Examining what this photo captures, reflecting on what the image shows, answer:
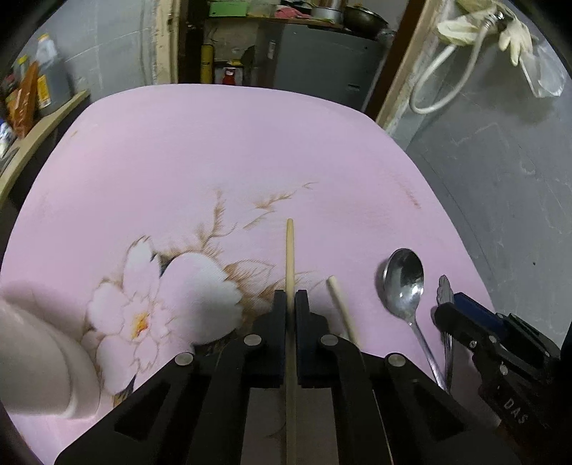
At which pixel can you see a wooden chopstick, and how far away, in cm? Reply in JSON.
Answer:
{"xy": [290, 250], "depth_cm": 13.2}

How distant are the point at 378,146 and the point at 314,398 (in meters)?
0.25

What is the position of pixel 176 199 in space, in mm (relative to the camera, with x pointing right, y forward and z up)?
(-76, 134, 29)

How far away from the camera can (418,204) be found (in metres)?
0.18

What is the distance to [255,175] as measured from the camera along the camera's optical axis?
0.16m

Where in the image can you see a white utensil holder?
[39, 351]

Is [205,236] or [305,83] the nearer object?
[205,236]

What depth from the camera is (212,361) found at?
69 millimetres

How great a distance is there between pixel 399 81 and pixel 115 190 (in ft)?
2.59

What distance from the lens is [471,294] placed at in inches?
5.38

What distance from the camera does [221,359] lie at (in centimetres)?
6.5

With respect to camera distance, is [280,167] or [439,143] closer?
[280,167]

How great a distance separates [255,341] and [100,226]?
0.436ft

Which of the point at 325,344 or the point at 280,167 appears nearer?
the point at 325,344

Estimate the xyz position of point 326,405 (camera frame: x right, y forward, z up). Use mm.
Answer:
(21, 90, -85)

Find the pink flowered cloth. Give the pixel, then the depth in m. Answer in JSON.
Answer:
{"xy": [215, 154], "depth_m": 0.163}

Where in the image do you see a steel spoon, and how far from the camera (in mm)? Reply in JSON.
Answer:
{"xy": [404, 283], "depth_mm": 116}

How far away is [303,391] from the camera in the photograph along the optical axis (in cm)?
9.3

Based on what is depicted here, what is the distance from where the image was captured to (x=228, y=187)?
147mm

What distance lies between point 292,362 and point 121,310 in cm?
9.8

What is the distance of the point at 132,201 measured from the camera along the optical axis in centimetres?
12.6
